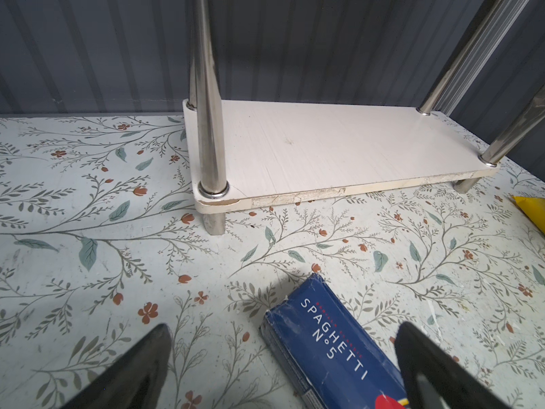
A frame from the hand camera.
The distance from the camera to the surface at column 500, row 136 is 36 cm.
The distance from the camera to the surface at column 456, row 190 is 42 cm.
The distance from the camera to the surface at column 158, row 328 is 9 cm.
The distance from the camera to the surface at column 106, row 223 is 27 cm.
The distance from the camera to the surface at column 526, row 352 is 24 cm.
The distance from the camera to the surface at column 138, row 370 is 8 cm.
